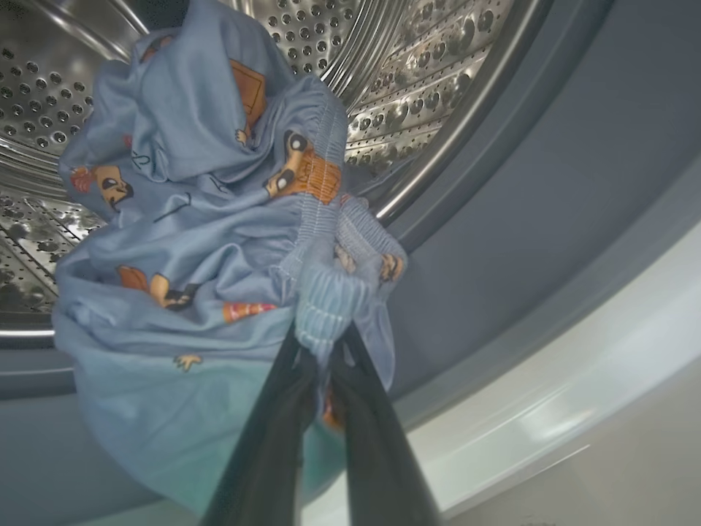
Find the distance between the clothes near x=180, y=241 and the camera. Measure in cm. Approximately 11.6 cm.
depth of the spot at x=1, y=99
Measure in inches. Roughly 11.8 in.
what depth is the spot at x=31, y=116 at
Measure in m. 0.316 m, roughly.
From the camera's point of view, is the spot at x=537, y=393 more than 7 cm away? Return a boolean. true
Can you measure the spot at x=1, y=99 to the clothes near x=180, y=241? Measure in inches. About 13.6 in.
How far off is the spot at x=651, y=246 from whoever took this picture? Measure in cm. It's about 9.0 cm away.
